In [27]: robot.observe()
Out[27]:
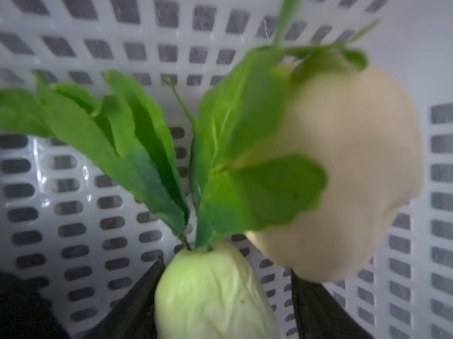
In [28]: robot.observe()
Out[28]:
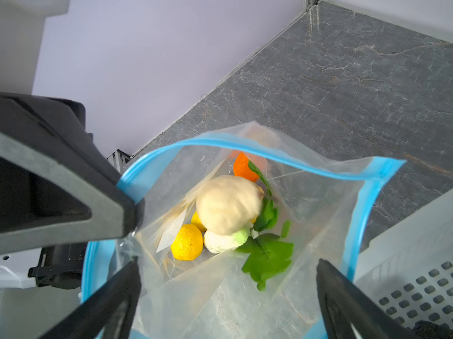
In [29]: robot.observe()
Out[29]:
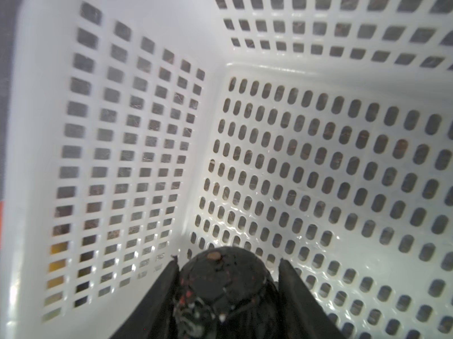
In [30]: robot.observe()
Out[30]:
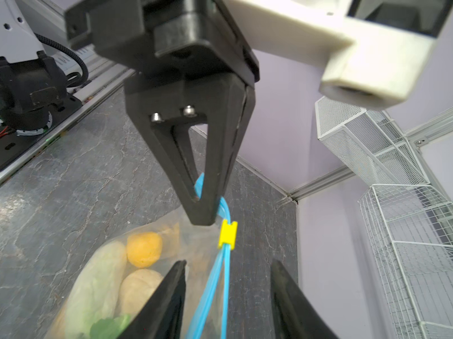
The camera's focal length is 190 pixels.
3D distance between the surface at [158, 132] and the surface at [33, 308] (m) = 0.346
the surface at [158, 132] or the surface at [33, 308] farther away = surface at [33, 308]
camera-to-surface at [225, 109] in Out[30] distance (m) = 0.092
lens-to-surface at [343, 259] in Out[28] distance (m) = 0.094
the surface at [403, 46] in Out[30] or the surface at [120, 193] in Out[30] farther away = surface at [120, 193] in Out[30]
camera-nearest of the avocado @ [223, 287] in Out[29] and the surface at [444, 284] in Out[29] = avocado @ [223, 287] in Out[29]
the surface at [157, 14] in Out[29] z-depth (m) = 0.102
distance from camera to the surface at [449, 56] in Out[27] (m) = 0.061
